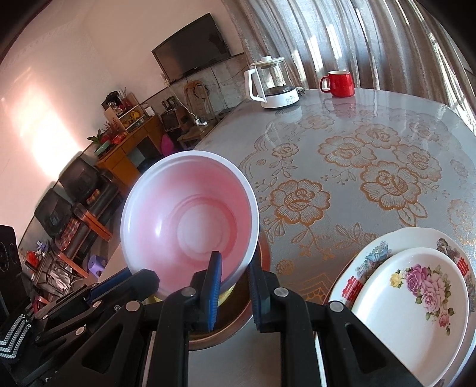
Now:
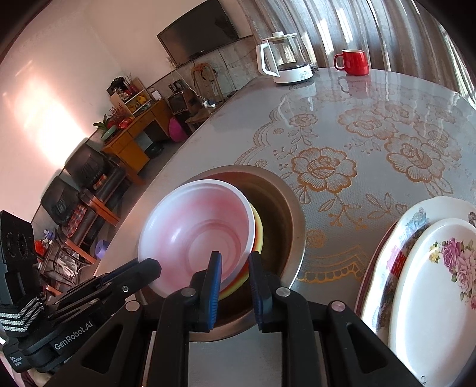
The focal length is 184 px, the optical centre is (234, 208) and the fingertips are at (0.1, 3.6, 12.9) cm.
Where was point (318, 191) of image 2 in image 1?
[292, 223]
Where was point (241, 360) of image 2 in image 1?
[231, 366]
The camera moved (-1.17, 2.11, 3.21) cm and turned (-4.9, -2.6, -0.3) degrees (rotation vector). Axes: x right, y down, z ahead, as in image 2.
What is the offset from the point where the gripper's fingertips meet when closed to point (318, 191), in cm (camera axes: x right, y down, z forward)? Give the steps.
Match in image 1: (292, 223)
Lens distortion: too large to triangulate
Depth ≈ 19.8 cm
Right of the camera ≈ 9.9 cm
Down from the camera ≈ -2.0 cm
Offset = (right, down, depth) − fingertips = (9.9, -2.0, 19.8) − (0.1, 3.6, 12.9) = (9.8, -5.6, 6.9) cm
Is that point where the fingertips would close? no
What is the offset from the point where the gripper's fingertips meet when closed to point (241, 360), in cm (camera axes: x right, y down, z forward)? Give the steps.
Match in image 1: (231, 366)
Lens distortion: too large to triangulate
Depth ≈ 12.1 cm
Right of the camera ≈ 0.6 cm
Down from the camera ≈ 13.5 cm
Offset = (right, down, depth) − fingertips = (0.6, 13.5, 12.1) − (0.1, 3.6, 12.9) = (0.5, 9.9, -0.8) cm
Is that point where the fingertips would close? no
